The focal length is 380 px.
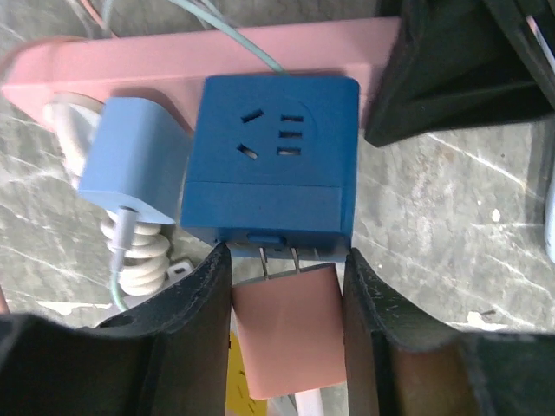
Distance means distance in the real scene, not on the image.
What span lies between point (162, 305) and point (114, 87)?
0.353 feet

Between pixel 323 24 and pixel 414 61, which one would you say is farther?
pixel 323 24

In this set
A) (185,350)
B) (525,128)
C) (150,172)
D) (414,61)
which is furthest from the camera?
(525,128)

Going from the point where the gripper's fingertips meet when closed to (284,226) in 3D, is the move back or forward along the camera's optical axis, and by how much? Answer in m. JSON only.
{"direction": "back", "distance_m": 0.030}

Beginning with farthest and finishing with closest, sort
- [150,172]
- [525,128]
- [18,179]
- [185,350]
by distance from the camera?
[18,179] > [525,128] > [150,172] > [185,350]

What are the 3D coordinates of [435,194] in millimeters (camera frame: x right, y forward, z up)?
(100, 229, 9)

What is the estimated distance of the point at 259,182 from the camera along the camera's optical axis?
0.125 meters

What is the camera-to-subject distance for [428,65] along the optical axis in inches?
4.75

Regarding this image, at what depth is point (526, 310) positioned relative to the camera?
25.4cm

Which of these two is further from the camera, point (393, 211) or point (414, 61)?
point (393, 211)

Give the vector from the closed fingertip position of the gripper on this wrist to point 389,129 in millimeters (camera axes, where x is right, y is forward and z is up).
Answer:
(42, 11, 53)

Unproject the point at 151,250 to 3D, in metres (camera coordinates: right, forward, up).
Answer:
(-0.077, 0.239, -0.026)

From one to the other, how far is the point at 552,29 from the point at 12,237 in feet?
0.974

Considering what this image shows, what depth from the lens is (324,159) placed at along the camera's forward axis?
0.123 metres

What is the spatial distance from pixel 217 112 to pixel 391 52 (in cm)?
6.5

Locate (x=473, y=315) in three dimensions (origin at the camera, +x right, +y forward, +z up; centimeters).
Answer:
(14.2, 25.7, -7.7)

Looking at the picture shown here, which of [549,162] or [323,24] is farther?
[549,162]

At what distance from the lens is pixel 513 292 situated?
0.819ft

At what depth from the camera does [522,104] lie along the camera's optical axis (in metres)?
0.124

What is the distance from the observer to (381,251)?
0.243 m

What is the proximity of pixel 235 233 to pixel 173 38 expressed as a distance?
8.9cm

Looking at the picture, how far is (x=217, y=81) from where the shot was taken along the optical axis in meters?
0.140

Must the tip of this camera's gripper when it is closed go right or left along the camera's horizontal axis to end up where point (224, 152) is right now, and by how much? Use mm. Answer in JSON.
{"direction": "left", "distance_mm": 25}

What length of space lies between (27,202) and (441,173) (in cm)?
25.5

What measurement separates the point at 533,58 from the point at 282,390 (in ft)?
0.428

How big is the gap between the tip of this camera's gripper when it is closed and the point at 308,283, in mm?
20

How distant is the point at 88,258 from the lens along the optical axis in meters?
0.251
